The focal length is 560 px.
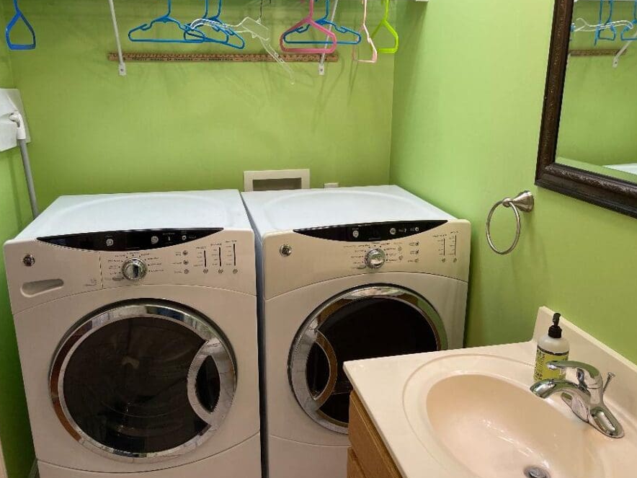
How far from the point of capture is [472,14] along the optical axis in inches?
67.4

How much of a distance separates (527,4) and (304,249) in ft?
2.91

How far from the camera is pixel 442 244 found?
175 cm

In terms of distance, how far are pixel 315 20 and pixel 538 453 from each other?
170cm

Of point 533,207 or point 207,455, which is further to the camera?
point 207,455

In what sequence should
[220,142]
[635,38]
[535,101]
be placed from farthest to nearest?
[220,142] > [535,101] > [635,38]

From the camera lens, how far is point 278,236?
1605 millimetres

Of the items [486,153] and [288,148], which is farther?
[288,148]

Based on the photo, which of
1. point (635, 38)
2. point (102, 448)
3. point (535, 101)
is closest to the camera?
point (635, 38)

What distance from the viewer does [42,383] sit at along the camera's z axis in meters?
1.62

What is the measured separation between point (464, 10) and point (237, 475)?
169cm

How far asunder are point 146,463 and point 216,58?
4.82 ft

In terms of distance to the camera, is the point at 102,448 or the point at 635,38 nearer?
the point at 635,38

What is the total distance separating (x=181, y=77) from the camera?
2142 millimetres

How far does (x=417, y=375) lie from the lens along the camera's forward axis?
1.28m

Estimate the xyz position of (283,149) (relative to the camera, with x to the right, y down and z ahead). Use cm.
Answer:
(-15, -37, 232)

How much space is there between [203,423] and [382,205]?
93 centimetres

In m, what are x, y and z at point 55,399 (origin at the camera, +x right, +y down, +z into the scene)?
(-0.77, 0.47, 1.62)

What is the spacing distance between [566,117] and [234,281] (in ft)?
3.24

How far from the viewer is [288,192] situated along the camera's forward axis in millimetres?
2165

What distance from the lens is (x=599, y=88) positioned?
1.27m

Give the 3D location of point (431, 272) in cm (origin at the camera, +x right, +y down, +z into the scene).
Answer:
(36, 11, 177)

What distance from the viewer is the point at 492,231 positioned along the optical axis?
1.69 metres
